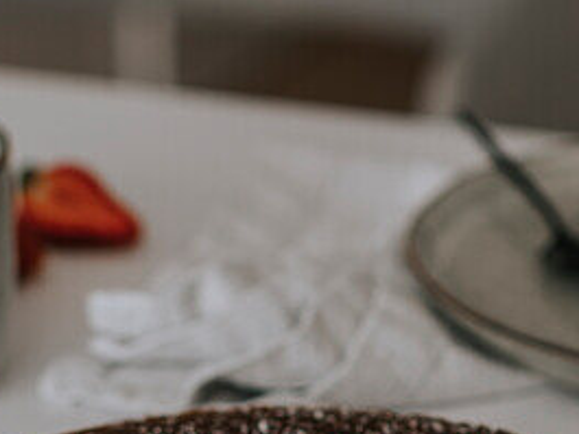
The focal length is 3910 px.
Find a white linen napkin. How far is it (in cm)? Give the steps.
Location: (287, 304)
Opposite edges: (46, 371), (411, 280)
Span in pixels = √((411 − 46)² + (371 − 280)²) = 376 px
True span ≈ 12.1 cm
Depth = focal length × true span / span in pixels = 3910 × 12.1 / 376 = 125.8 cm
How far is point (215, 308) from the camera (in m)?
1.256
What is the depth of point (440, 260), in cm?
130.5
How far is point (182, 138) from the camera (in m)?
1.478
